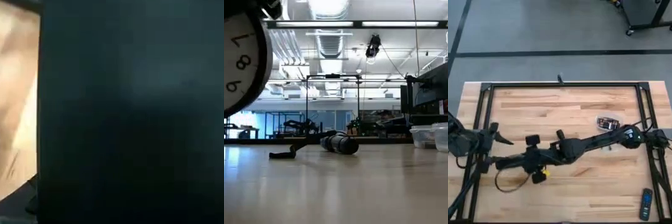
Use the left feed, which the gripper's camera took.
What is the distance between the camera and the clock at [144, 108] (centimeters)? 7 cm
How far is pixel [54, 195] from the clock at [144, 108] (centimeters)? 3 cm
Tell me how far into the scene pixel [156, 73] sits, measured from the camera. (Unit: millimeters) 67 mm
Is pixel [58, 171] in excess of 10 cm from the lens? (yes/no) no
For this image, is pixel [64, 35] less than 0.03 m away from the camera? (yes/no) no
